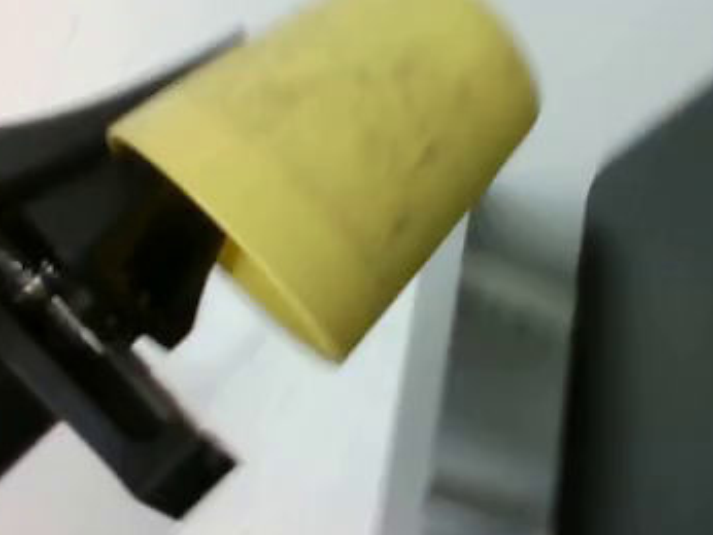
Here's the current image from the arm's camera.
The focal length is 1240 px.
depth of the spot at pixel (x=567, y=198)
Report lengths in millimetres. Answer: 1025 mm.
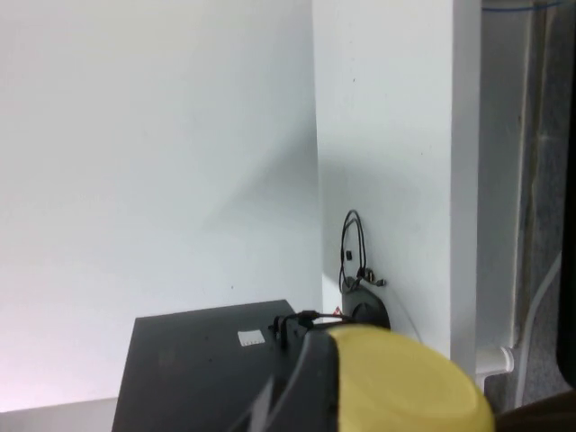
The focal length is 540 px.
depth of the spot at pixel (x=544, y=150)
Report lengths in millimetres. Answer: 1484 mm.
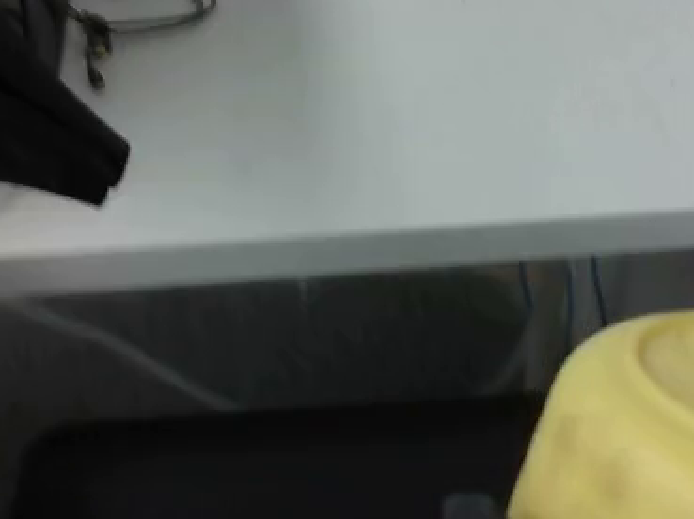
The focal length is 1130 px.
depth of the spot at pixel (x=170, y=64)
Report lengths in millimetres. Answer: 964 mm.
